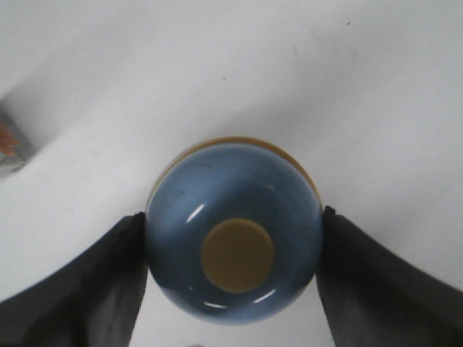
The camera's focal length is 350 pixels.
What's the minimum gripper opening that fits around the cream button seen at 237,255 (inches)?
roughly 0.7 inches
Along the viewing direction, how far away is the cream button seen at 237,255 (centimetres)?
Estimated at 9.3 centimetres.
